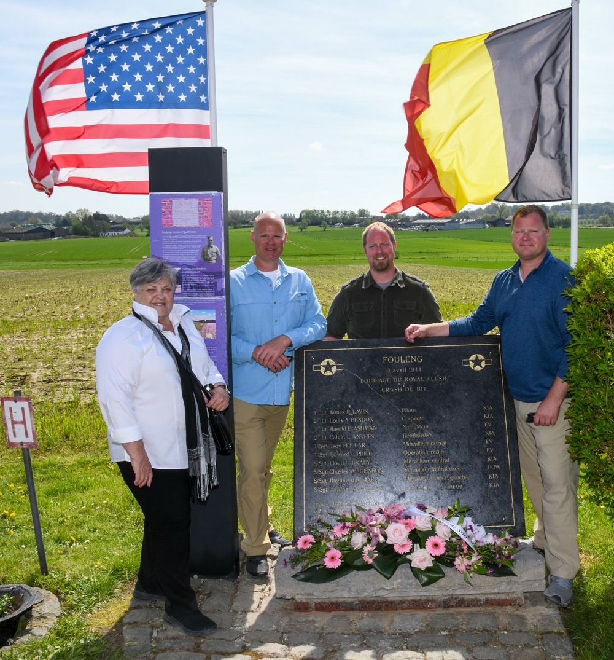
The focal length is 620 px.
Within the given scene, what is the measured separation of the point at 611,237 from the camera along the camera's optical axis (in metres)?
76.8

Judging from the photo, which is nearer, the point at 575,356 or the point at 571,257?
the point at 575,356

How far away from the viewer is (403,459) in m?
5.12

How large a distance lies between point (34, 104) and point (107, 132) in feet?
2.56

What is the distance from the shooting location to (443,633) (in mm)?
4328

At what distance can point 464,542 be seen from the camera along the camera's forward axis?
469 centimetres

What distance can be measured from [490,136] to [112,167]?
3.50 meters

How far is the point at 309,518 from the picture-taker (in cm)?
509

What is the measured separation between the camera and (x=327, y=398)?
5.21m

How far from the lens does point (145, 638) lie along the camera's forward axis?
433cm

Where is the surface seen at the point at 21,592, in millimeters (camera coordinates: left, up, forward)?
(2084, -1914, 4559)

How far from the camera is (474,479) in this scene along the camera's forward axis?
16.7 feet

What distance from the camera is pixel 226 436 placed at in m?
4.52

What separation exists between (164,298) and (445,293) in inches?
1231

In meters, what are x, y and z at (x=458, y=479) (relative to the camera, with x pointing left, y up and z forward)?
(-1.24, -1.22, 5.09)

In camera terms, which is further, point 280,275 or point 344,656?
point 280,275

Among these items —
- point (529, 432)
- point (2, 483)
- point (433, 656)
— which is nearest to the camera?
point (433, 656)

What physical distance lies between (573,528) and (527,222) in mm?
2368

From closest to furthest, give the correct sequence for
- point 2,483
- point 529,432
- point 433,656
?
point 433,656
point 529,432
point 2,483

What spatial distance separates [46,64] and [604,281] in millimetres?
5284

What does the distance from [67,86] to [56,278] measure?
2020 inches

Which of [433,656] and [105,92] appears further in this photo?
[105,92]

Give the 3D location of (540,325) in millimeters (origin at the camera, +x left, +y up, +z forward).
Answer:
(-1763, 35, 4707)
